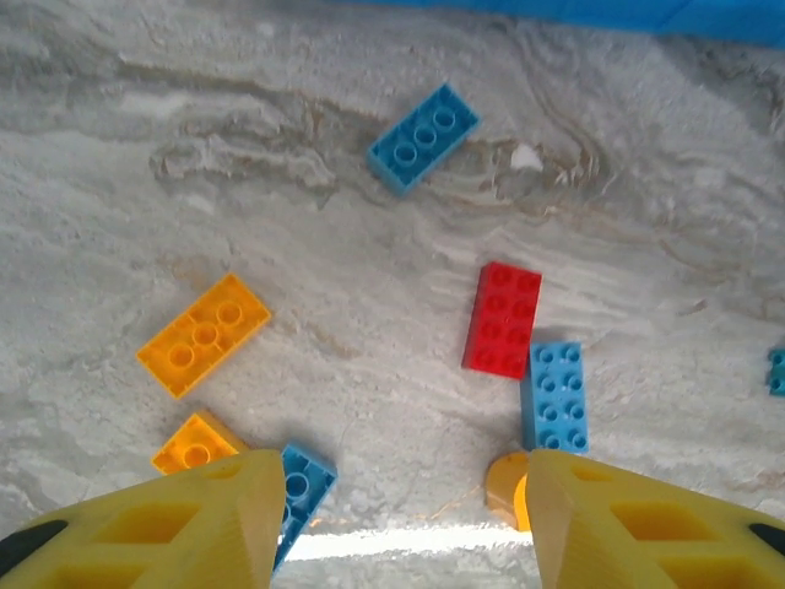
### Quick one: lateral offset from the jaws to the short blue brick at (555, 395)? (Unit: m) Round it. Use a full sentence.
In the left-right direction, the short blue brick at (555, 395) is displaced from the claw by 0.09 m right.

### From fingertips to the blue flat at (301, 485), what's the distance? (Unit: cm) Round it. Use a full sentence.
The distance separating the blue flat at (301, 485) from the fingertips is 17 cm.

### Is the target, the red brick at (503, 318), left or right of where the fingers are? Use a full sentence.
To grasp the red brick at (503, 318), the jaws have to slide right.

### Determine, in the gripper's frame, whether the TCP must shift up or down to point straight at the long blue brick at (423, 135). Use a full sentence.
In gripper coordinates, the vertical direction toward the long blue brick at (423, 135) is up.

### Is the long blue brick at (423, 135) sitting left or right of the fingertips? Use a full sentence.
From the hand's current position, the long blue brick at (423, 135) is to the right.

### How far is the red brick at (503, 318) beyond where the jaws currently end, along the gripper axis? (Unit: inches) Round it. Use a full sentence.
In the gripper's forward direction, the gap from the tips to the red brick at (503, 318) measures 7 in.

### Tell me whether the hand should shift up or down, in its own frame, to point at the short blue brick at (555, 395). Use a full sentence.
In the tool frame, pointing straight at the short blue brick at (555, 395) requires the gripper to move down.

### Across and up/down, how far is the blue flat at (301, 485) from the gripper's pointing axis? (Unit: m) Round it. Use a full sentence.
The sideways and vertical offset from the gripper's axis to the blue flat at (301, 485) is 0.05 m left and 0.12 m down.

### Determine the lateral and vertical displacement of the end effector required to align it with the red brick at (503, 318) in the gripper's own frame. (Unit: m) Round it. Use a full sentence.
The alignment correction needed for the red brick at (503, 318) in the gripper frame is 0.06 m right and 0.06 m down.

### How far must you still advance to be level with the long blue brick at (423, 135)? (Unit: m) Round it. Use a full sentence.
In the pointing direction, the distance still to close between the jaws and the long blue brick at (423, 135) is 0.22 m.

